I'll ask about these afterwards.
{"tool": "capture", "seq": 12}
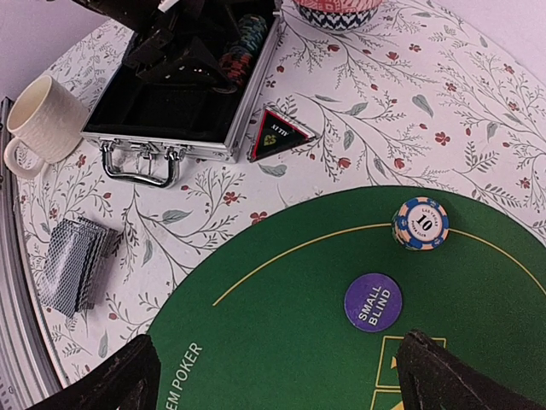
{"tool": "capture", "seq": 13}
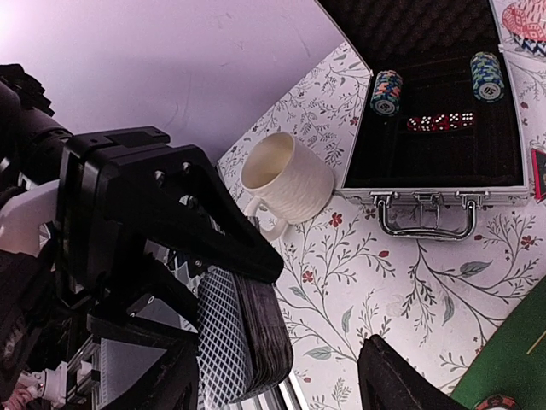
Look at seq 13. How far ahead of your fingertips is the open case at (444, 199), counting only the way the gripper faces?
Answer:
0.166 metres
